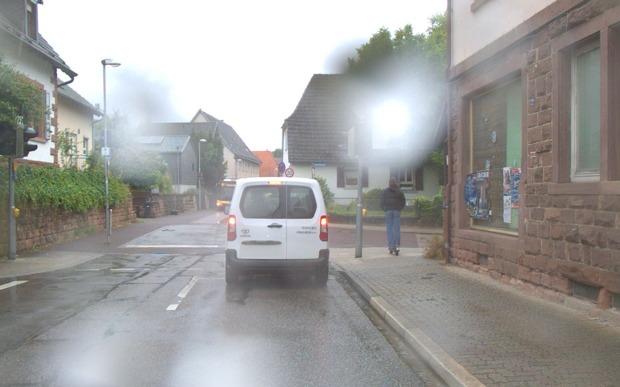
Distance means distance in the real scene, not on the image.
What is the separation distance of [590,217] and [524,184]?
1765mm

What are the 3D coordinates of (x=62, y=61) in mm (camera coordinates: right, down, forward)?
(-9866, -5038, 23450)

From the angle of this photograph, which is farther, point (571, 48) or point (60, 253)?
point (60, 253)

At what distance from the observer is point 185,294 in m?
9.06

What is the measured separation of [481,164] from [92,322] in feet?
24.2

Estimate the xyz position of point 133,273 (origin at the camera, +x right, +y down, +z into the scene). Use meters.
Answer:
(-3.48, 1.52, 11.63)

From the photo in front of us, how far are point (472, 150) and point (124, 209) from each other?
62.4 feet

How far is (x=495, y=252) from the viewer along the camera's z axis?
971 cm

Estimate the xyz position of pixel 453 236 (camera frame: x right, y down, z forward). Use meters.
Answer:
(2.87, 0.82, 11.83)

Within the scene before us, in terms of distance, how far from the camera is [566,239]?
748 centimetres

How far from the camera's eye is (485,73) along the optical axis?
33.6 feet

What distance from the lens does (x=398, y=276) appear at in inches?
404

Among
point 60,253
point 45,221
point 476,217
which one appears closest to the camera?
point 476,217

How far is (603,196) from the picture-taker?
6.68 meters

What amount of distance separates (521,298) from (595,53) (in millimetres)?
3106

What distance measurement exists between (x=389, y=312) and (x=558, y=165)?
2.89 m

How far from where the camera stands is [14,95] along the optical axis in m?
12.1

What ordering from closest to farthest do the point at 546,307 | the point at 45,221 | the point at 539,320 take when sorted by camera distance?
the point at 539,320, the point at 546,307, the point at 45,221

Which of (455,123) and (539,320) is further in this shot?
(455,123)

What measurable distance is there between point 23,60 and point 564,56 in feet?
61.5

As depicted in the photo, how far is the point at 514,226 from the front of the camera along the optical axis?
962 centimetres

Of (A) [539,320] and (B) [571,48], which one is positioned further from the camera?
(B) [571,48]

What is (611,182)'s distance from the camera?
21.2 feet
